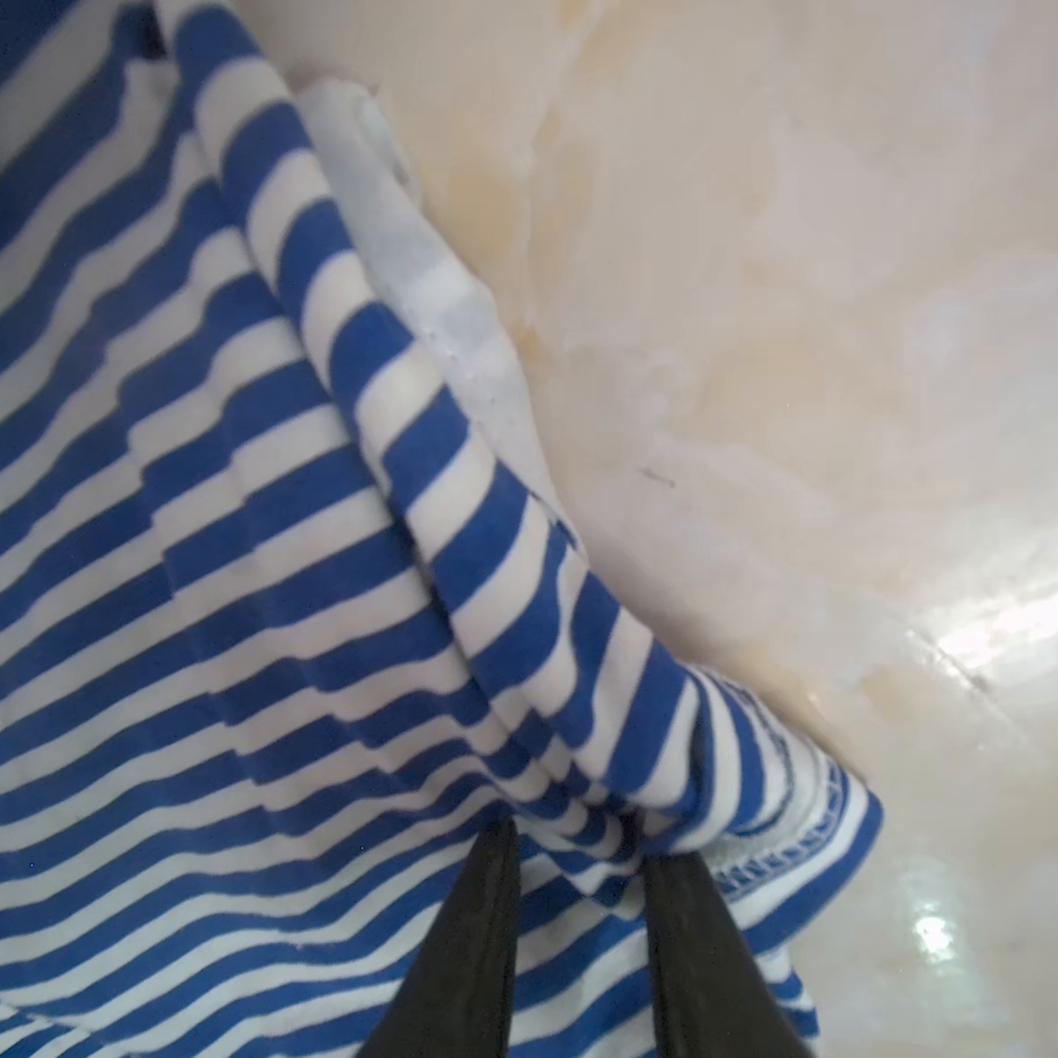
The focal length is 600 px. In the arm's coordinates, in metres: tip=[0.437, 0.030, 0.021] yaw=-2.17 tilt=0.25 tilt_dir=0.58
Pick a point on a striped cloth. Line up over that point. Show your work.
Striped cloth: at (155, 624)
Where the gripper would land: (565, 873)
Error right in the image ≈ -0.064 m
Error up in the image ≈ 0.034 m
Image right, in the arm's axes = (cos(yaw), sin(yaw)) = (cos(-2.17), sin(-2.17)) = (-0.564, -0.826)
Image up, in the arm's axes = (-sin(yaw), cos(yaw)) = (0.826, -0.564)
Move = error right × image right + error up × image up = -0.064 × (-0.564, -0.826) + 0.034 × (0.826, -0.564) = (0.064, 0.034) m
Target = tip + move = (0.437, 0.030) + (0.064, 0.034) = (0.501, 0.064) m
Length of the move = √(0.064² + 0.034²) = 0.072 m
Lined up before the move (within 0.02 m)? 0.072 ≥ 0.02, so no
